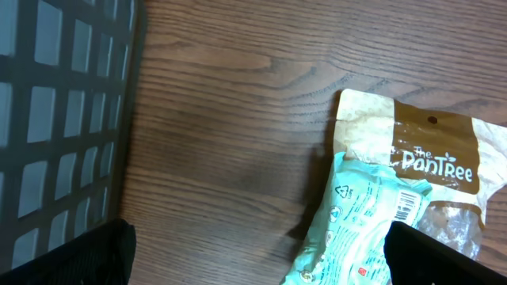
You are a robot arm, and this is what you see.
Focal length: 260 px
What forward advance puts the fingertips level with the PanTree pouch near 442,147?
[1] 0.071 meters
[2] 0.104 meters
[3] 0.152 meters
-> [2] 0.104 meters
Relative to where the hand is now, is the teal packet left or right?
[1] left
[2] right
-> [2] right
Camera view: the PanTree pouch near 442,147 left or right of the gripper?
[1] right
[2] left
-> [1] right
Compute the depth of the teal packet in camera coordinates.
[1] 0.180 meters
[2] 0.104 meters
-> [1] 0.180 meters
